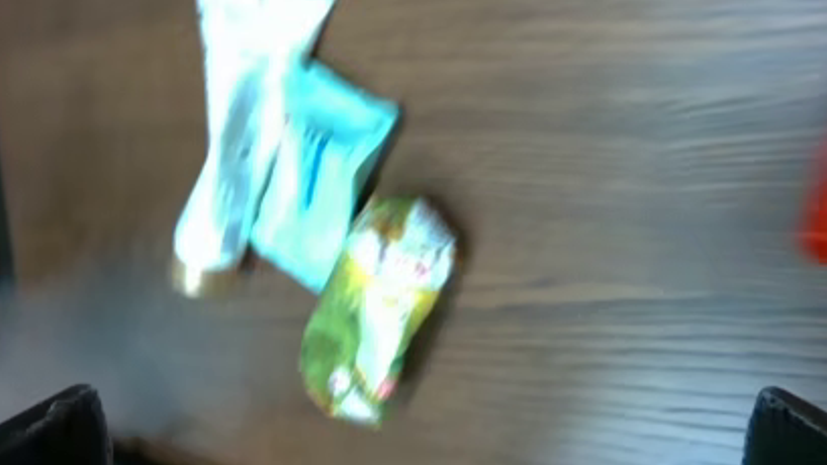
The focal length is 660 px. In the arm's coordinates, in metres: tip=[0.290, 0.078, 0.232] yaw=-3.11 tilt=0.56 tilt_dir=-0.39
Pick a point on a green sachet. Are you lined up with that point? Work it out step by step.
Green sachet: pixel (393, 269)
Where the gripper would land: (691, 167)
Gap right in the picture ~ -0.133 m
Gap up in the picture ~ -0.060 m
Picture right, in the arm's axes = (cos(yaw), sin(yaw)) = (cos(-3.11), sin(-3.11)) = (-1.000, -0.032)
Picture up, in the arm's axes = (-sin(yaw), cos(yaw)) = (0.032, -1.000)
Move = gap right * picture right + gap up * picture up = -0.133 * (-1.000, -0.032) + (-0.060) * (0.032, -1.000) = (0.131, 0.064) m
New position = tip + move = (0.290, 0.078) + (0.131, 0.064) = (0.421, 0.142) m
Distance to move = sqrt(0.131**2 + 0.064**2) = 0.146 m
Lined up (within 0.02 m)? 0.146 >= 0.02, so no
